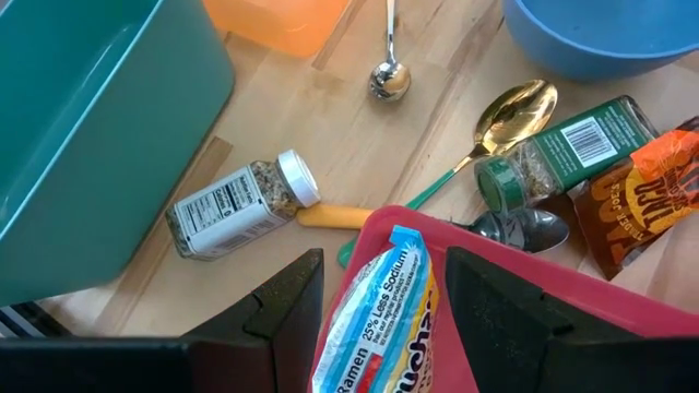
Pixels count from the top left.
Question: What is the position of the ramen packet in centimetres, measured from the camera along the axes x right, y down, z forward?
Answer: (1.1, 5.3, 15.9)

